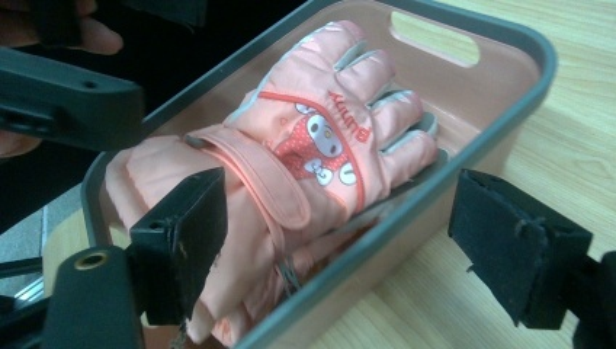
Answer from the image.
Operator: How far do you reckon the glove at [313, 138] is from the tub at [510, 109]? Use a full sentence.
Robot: The segment joining the glove at [313, 138] and the tub at [510, 109] has a length of 9.4 cm.
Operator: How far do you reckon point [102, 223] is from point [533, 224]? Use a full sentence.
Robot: The segment joining point [102, 223] and point [533, 224] has a length of 23.3 cm.
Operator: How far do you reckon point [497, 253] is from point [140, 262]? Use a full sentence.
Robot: The segment joining point [497, 253] and point [140, 262] has a length of 7.9 cm.
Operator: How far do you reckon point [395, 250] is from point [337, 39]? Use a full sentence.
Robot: The segment joining point [395, 250] and point [337, 39] has a length of 12.9 cm.
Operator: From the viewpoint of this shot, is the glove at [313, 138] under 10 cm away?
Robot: no
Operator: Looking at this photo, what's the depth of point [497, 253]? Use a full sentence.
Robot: From where the picture was taken, point [497, 253] is about 7.4 cm away.
